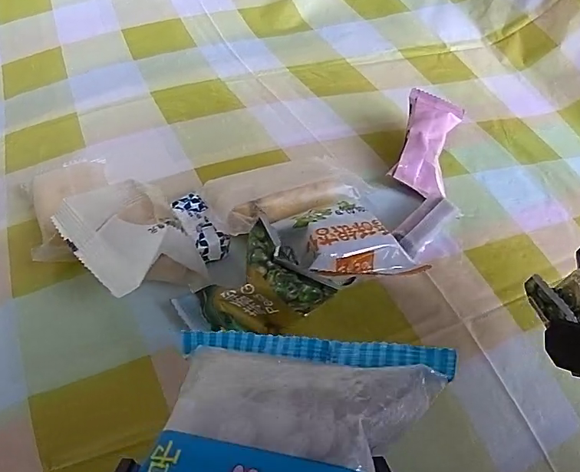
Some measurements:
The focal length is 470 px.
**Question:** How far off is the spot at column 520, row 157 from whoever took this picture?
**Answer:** 32.9 centimeters

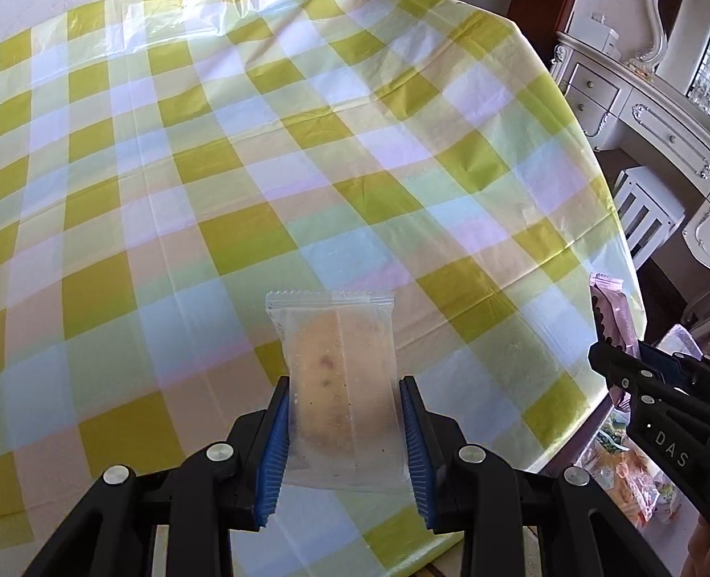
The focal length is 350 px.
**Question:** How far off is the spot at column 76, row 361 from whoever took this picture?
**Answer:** 15.5 centimeters

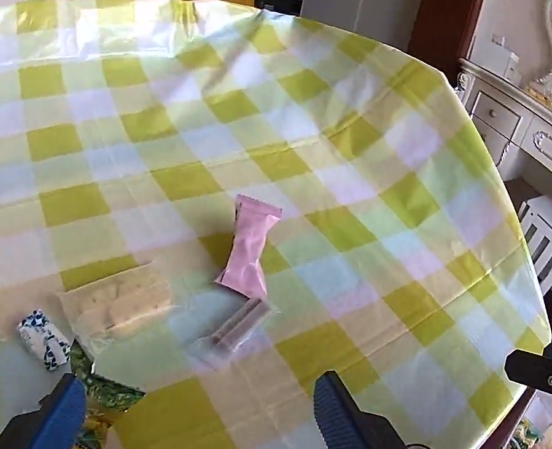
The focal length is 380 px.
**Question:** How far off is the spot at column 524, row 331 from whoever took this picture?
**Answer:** 32.9 centimeters

